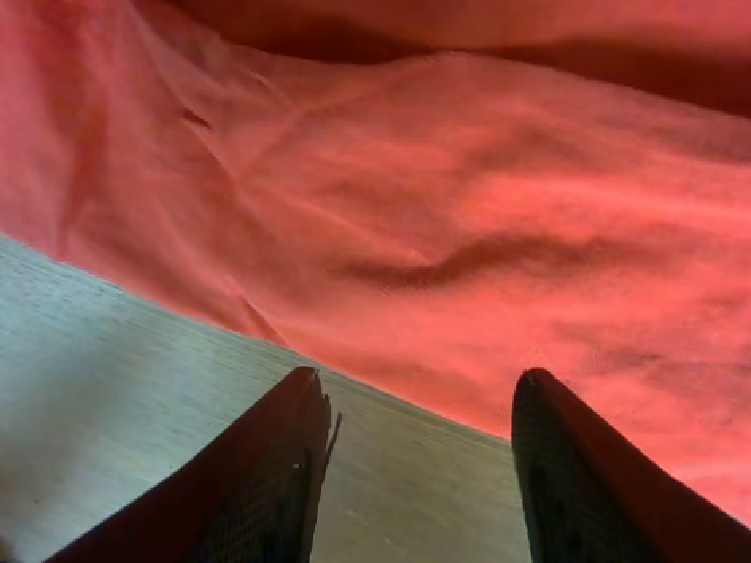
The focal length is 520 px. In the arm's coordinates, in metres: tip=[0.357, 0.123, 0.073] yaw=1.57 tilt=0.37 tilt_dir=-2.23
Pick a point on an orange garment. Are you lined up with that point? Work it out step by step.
Orange garment: at (449, 218)
Spot straight below the gripper: (491, 333)
Gap right in the image ≈ -0.014 m
Gap up in the image ≈ 0.038 m
Image right, in the arm's axes = (cos(yaw), sin(yaw)) = (cos(1.57), sin(1.57)) = (0.001, 1.000)
Image up, in the arm's axes = (-sin(yaw), cos(yaw)) = (-1.000, 0.001)
Move = gap right × image right + gap up × image up = -0.014 × (0.001, 1.000) + 0.038 × (-1.000, 0.001) = (-0.038, -0.014) m
New position = tip + move = (0.357, 0.123) + (-0.038, -0.014) = (0.319, 0.109) m
Distance to move = √((-0.038)² + (-0.014)²) = 0.040 m
Lined up (within 0.02 m)? 0.040 ≥ 0.02, so no
